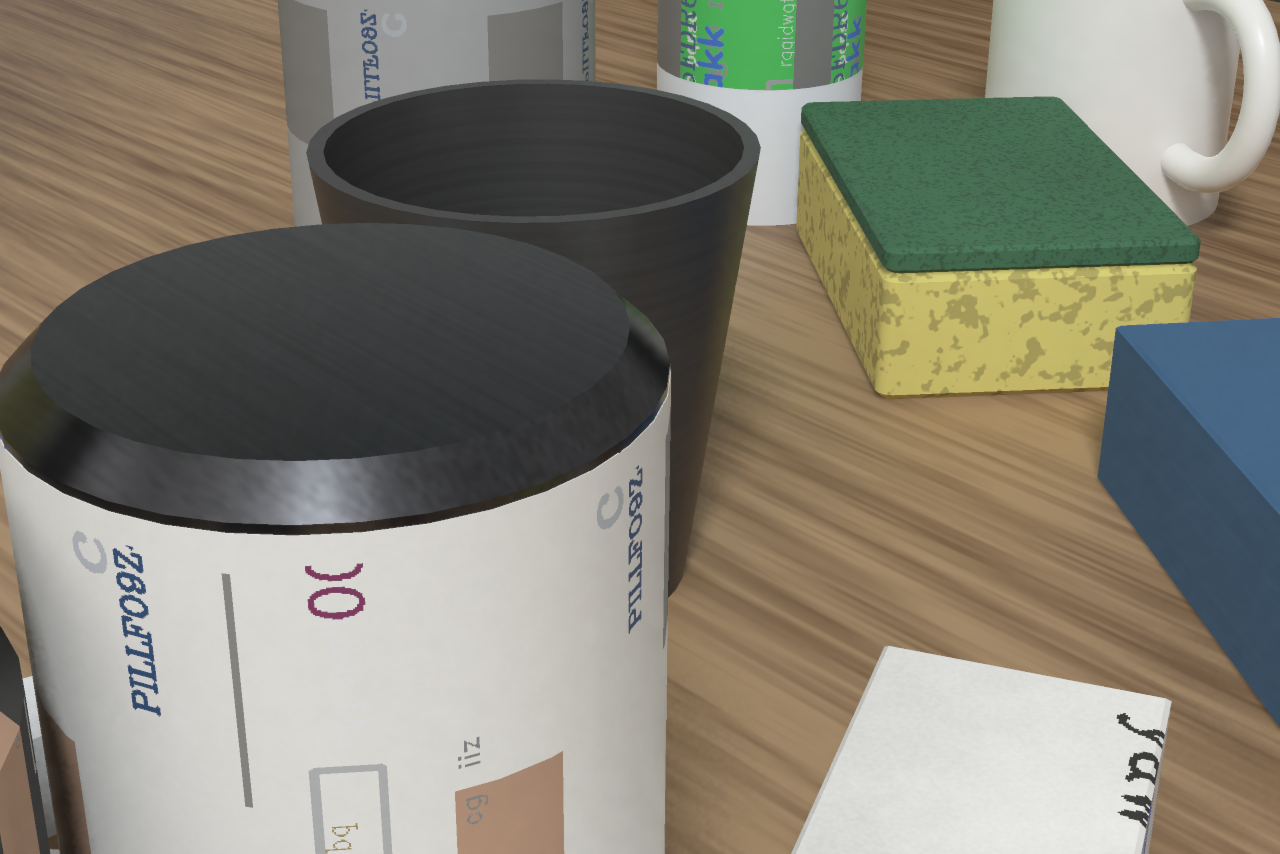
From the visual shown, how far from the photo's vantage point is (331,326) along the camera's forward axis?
194 mm

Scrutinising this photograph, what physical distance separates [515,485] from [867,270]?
0.30 m

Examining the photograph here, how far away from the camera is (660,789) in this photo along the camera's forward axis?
212 millimetres

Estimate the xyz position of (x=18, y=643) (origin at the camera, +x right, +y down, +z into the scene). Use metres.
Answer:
(-0.115, 0.040, 0.367)

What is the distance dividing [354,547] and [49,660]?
1.54 inches

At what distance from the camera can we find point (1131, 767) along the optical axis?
0.889ft

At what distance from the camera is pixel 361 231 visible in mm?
218

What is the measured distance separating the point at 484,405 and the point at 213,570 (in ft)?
0.09

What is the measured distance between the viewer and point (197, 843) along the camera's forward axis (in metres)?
0.18

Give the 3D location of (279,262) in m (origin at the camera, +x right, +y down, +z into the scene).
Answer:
(-0.038, -0.017, 0.210)

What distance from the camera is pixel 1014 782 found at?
0.878 feet

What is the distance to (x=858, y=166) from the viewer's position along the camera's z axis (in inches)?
19.58

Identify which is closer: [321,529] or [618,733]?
[321,529]

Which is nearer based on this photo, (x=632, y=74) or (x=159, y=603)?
(x=159, y=603)

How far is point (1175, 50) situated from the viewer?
541 millimetres

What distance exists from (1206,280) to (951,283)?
116 millimetres

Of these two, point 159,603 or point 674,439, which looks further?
point 674,439
